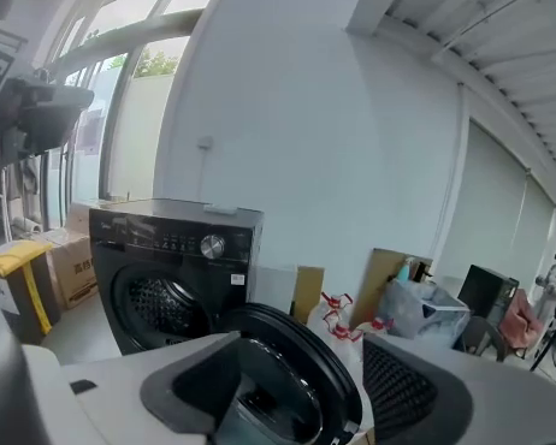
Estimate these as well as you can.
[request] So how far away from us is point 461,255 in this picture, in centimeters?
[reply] 141.6
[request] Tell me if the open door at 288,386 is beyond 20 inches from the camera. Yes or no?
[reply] No
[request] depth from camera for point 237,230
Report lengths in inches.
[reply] 20.5
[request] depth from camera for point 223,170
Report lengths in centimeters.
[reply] 128.0
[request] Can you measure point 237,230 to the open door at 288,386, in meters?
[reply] 0.417
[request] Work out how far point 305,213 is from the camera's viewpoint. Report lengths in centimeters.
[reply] 129.8
